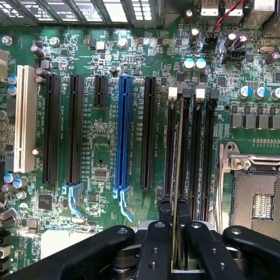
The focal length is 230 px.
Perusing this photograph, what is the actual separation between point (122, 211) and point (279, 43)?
18.4cm

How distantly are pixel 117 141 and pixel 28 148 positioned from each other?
0.07 meters

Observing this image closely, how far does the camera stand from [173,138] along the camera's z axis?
186 mm

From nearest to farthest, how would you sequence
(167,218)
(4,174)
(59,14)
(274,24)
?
(167,218)
(274,24)
(59,14)
(4,174)

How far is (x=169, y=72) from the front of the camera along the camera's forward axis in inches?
7.45

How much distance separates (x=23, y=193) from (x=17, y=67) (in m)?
0.10

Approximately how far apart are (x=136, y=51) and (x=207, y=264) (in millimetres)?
167

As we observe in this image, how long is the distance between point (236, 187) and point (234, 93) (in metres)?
0.08

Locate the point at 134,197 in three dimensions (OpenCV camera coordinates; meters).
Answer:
(-0.005, 0.049, 0.193)

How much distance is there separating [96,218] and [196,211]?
0.08 m

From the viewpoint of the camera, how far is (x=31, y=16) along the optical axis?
188 millimetres

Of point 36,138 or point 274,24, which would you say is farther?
point 36,138

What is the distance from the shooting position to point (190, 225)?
11.2cm

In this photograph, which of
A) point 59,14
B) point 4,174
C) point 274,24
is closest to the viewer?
point 274,24

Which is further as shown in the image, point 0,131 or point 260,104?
point 0,131

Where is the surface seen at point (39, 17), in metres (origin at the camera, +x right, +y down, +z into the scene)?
(-0.081, -0.099, 0.189)

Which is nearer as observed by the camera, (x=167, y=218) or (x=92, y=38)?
(x=167, y=218)

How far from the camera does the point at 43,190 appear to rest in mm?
202

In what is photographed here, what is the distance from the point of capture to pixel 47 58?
0.20 m

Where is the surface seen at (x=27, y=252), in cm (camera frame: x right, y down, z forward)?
(-9.8, 9.8, 20.4)

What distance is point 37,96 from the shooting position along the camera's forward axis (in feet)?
0.66

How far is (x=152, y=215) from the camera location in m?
0.19

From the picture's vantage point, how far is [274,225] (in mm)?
177
